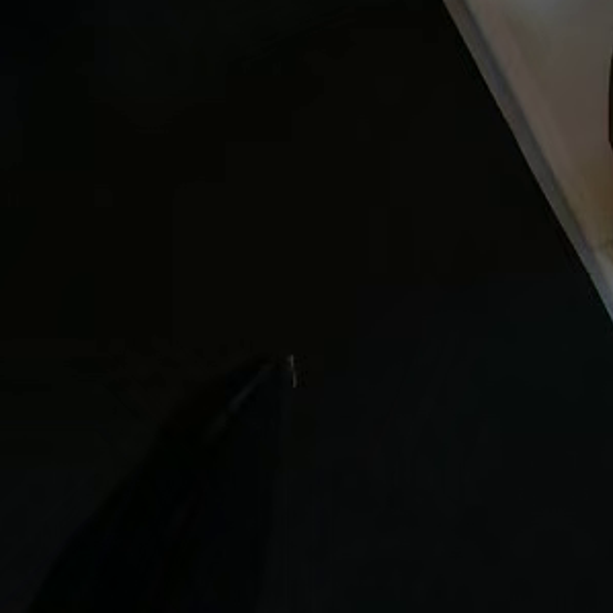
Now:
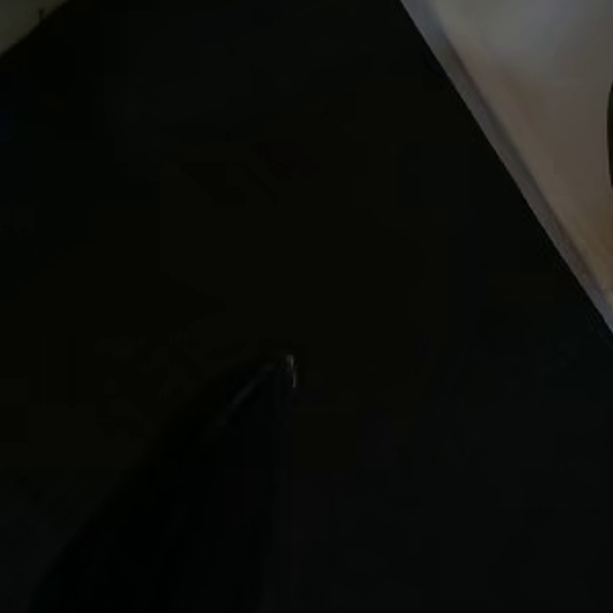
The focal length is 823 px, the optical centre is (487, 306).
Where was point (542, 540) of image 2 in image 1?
[512, 497]
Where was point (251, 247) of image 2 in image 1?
[233, 177]
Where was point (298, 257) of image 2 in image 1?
[282, 191]
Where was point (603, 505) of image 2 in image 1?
[576, 465]
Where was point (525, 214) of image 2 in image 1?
[519, 163]
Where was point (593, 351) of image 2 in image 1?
[578, 309]
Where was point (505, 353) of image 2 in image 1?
[488, 305]
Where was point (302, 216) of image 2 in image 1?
[289, 149]
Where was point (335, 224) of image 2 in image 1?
[322, 160]
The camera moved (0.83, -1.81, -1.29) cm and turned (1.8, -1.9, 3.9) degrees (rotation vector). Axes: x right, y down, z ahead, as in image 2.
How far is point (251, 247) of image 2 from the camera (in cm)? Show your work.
In image 1: (233, 177)
Lens distortion: small
With the camera's turn undone = (233, 177) rotated by (-1.8, 1.9, -3.9) degrees = (256, 221)
Disparity in y = 221 - 247 = -26 px
Pixels from centre = 221 - 306 = -85 px
Depth = (focal length * move down - pixels from centre * move ahead) / disparity = (823 * (-1.81) - (-85) * (-1.29)) / (-26) = (-1489.63 - 109.65) / (-26) = -1599.28 / (-26) = 61.5 cm
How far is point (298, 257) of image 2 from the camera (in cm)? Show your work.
In image 1: (282, 191)
Lens distortion: small
With the camera's turn undone = (282, 191) rotated by (-1.8, 1.9, -3.9) degrees = (305, 231)
Disparity in y = 231 - 257 = -26 px
Pixels from centre = 231 - 306 = -75 px
Depth = (focal length * move down - pixels from centre * move ahead) / disparity = (823 * (-1.81) - (-75) * (-1.29)) / (-26) = (-1489.63 - 96.75) / (-26) = -1586.38 / (-26) = 61.0 cm
